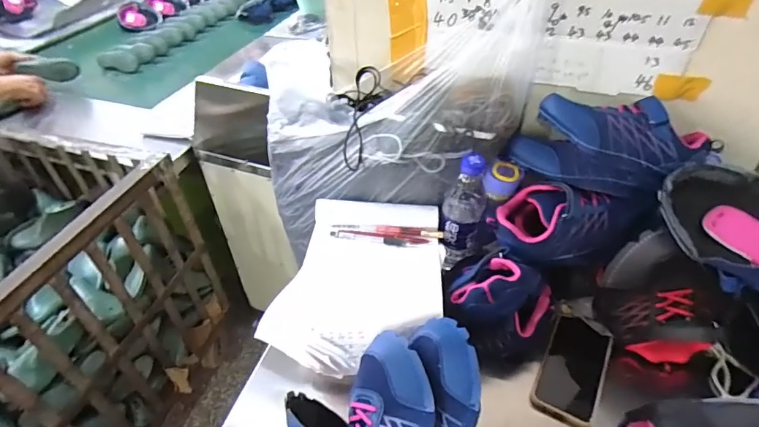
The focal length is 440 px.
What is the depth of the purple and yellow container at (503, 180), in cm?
66.2
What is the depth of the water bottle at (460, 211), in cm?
68.3
